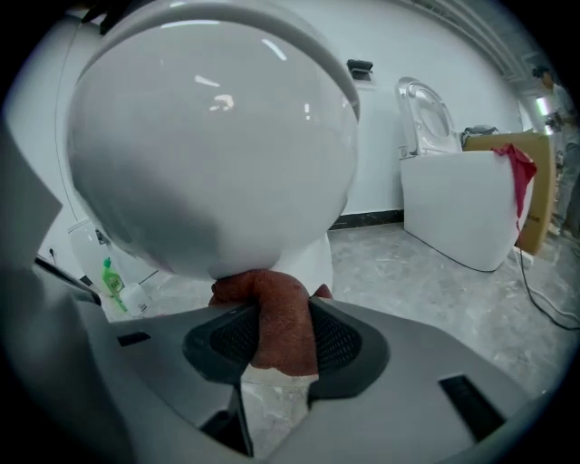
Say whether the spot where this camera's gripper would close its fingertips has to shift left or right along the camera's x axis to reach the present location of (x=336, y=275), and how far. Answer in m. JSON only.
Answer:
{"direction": "right", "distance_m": 0.174}

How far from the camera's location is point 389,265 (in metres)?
0.451

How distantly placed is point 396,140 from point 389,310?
3.266 ft

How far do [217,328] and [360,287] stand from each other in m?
0.446

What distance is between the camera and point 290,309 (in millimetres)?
81

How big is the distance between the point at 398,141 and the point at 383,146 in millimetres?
127

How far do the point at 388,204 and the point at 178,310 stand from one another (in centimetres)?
125.6

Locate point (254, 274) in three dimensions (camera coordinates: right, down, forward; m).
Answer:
(-0.028, 0.034, 0.099)

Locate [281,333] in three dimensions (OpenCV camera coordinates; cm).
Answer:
(-0.6, 6.5, 7.4)

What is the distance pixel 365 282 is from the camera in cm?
40.5

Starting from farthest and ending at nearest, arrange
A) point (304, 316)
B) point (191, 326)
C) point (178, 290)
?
point (178, 290) > point (304, 316) > point (191, 326)

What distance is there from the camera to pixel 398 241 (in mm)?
603

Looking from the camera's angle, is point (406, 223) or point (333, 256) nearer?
point (333, 256)

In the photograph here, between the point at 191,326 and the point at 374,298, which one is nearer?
the point at 191,326

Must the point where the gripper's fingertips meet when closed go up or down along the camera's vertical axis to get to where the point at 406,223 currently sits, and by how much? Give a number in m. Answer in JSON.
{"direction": "up", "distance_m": 0.095}

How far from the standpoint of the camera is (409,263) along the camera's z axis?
43.4cm

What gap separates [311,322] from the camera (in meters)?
0.082

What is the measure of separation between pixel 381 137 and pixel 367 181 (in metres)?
0.316

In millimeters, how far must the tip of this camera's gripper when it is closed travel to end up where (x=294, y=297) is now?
23

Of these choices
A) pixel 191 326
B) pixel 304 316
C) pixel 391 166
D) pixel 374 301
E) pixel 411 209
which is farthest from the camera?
pixel 391 166

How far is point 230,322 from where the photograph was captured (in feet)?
0.188

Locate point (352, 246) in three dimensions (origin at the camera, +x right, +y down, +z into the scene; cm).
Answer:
(31.3, 8.1, 65.6)

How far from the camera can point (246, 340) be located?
0.228 feet

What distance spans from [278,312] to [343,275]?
44.1 centimetres

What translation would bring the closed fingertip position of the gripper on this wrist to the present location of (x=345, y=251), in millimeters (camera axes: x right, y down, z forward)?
(269, 48, 509)

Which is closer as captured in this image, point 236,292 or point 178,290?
point 236,292

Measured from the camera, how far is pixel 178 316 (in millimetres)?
46
